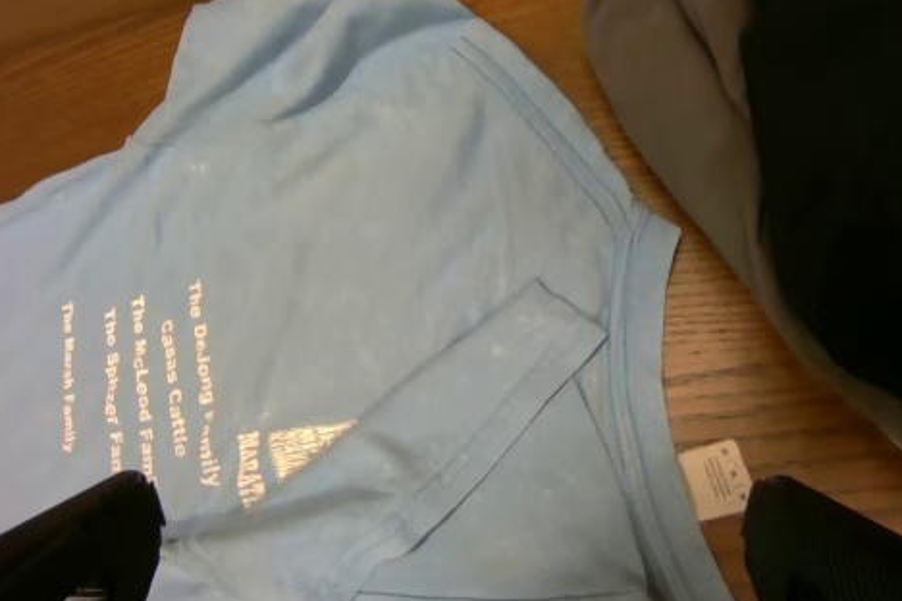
The cloth located at (309, 311): still ahead of the fingertips after they advance 40 centimeters in the direction they face?

no

Horizontal and vertical move so the jaws point at the grey garment located at (690, 133) (centimetres)? Roughly is fine. Use a full sentence.

The alignment correction needed for the grey garment located at (690, 133) in the gripper's frame is 9 centimeters to the right and 2 centimeters up.

which way to nudge the arm for the cloth located at (309, 311), left or right
Use a full sentence.

To bring the tool in line with the cloth located at (309, 311), nudge it left.

Distance between end-effector fingertips and the white tag (centimetres)? Roughly is fine. Use a full sentence.

Distance from the claw tips to the white tag is estimated at 19 centimeters.

What forward advance puts the fingertips level with the grey garment located at (690, 133) (centimetres)? Roughly is fine. Use a full sentence.

The forward offset of the grey garment located at (690, 133) from the gripper's fingertips along the gripper's pointing direction is 16 centimeters.

